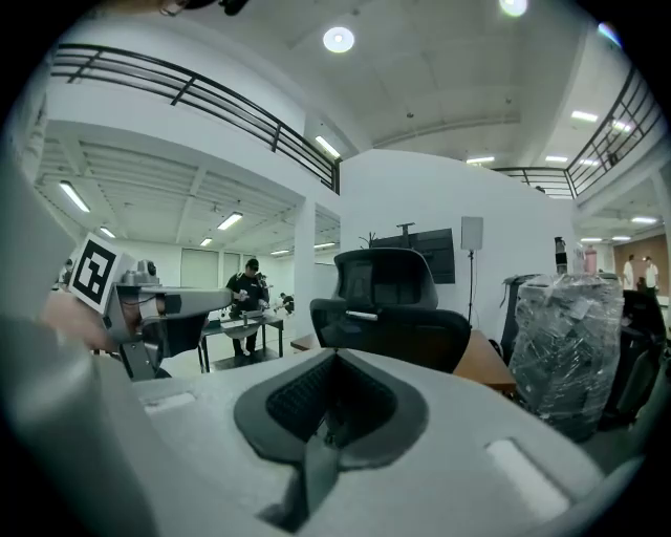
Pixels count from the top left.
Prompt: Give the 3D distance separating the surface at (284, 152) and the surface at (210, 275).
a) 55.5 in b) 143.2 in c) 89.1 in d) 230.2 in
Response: d

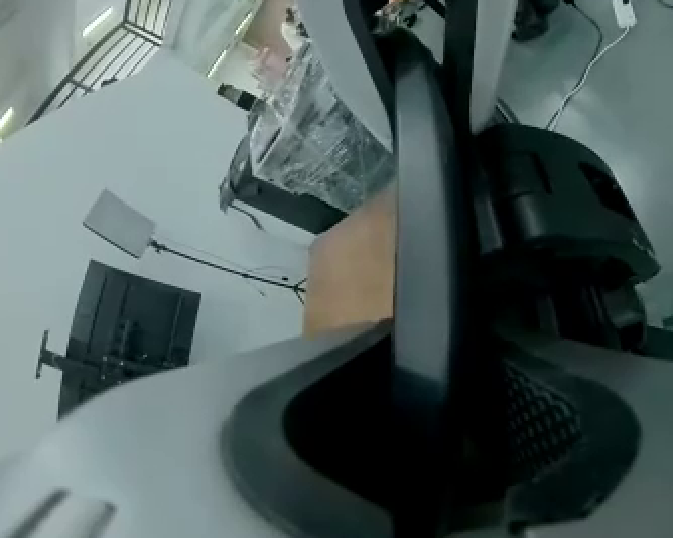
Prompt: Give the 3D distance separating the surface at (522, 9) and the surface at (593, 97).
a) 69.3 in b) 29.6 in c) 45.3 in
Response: b

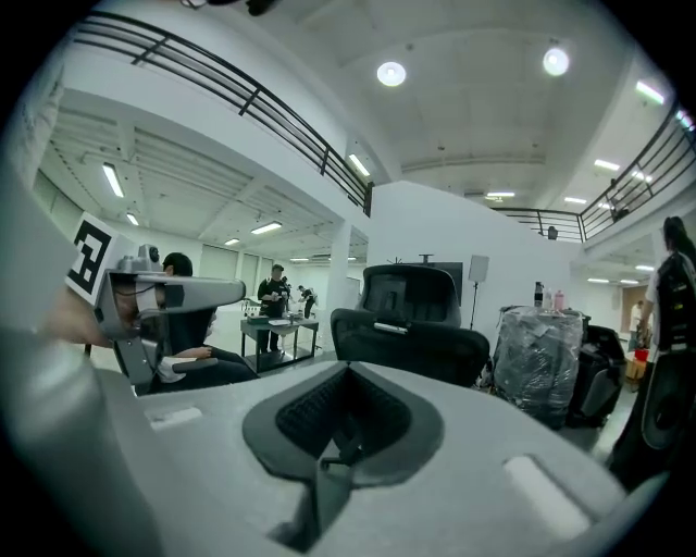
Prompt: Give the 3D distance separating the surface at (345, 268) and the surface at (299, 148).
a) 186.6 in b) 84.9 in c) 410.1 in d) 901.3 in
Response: b

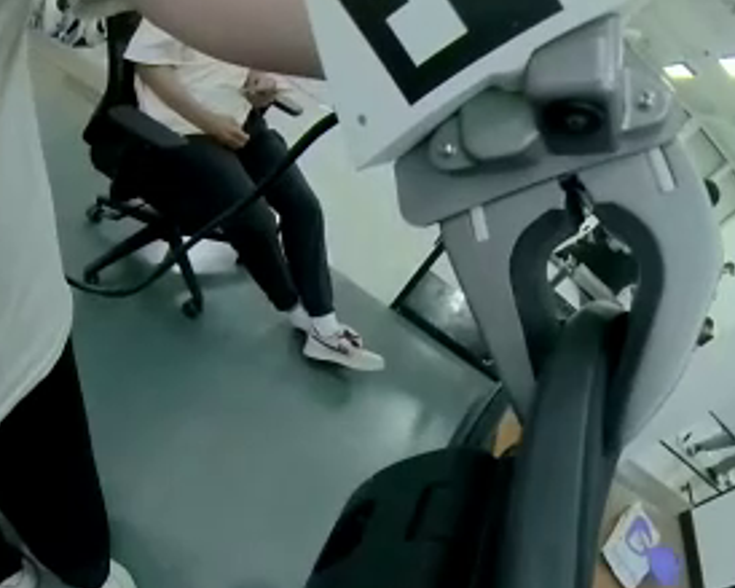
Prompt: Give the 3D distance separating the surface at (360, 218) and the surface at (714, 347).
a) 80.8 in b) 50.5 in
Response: a

